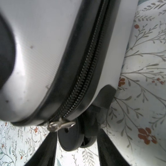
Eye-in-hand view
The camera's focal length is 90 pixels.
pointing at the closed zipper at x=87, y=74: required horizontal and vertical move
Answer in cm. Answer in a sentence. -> Aligning the claw with the closed zipper at x=87, y=74 in the gripper's own frame takes 0.8 centimetres right and 6.2 centimetres up.
